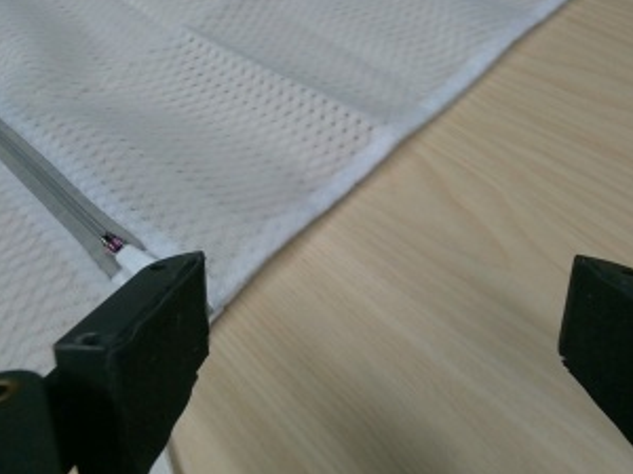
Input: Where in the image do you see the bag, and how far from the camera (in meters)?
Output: (155, 106), 0.23 m
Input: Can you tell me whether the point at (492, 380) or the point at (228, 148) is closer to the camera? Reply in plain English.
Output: Of the point at (492, 380) and the point at (228, 148), the one in front from the camera's view is the point at (492, 380).
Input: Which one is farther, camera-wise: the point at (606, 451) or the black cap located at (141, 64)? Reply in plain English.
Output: I can't find the black cap in this picture.
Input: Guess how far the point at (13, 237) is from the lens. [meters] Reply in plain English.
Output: Measured from the camera, the point at (13, 237) is 0.20 m away.
